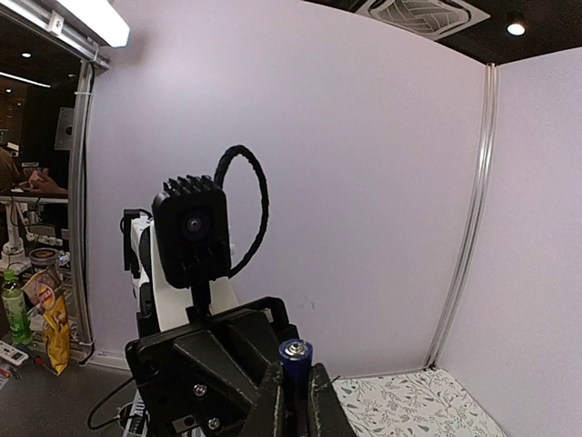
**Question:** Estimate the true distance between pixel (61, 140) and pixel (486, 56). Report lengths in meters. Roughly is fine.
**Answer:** roughly 3.69 meters

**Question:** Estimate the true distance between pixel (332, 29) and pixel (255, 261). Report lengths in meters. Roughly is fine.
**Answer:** roughly 0.57 meters

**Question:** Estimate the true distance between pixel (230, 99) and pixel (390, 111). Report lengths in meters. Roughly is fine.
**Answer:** roughly 0.38 meters

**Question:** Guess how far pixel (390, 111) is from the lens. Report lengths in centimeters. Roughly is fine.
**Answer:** roughly 69 centimeters

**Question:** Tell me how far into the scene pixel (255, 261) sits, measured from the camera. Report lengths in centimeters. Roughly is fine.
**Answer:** roughly 71 centimeters

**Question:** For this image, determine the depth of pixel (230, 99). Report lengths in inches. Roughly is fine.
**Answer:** roughly 25 inches

